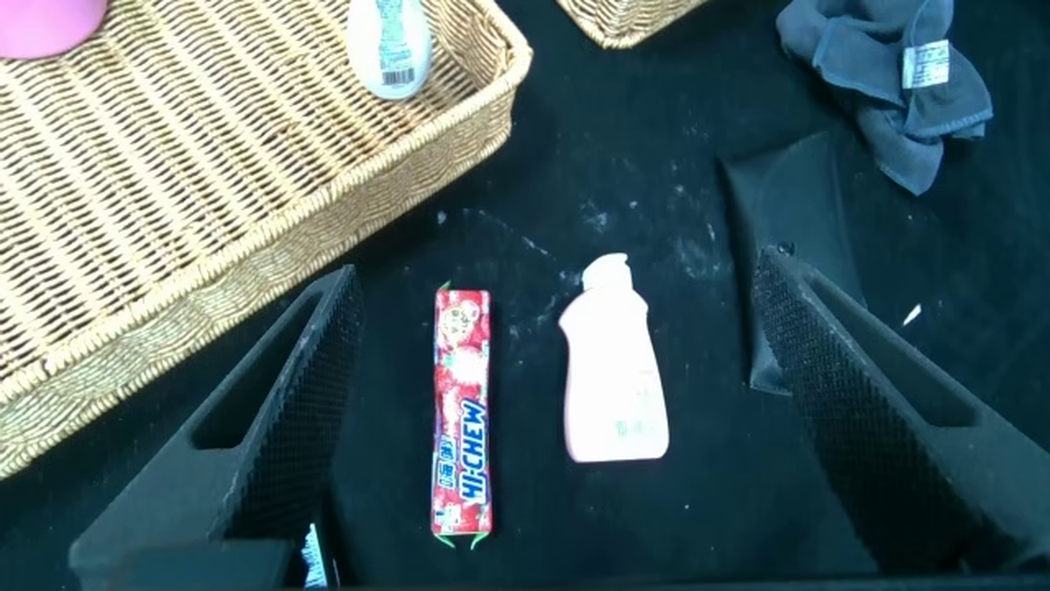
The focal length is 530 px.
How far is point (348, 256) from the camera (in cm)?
30.9
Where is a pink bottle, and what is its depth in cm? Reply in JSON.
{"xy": [612, 381], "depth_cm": 28.0}
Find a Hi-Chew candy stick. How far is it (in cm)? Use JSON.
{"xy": [463, 409], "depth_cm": 27.4}
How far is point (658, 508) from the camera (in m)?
0.291
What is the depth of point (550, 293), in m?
0.321
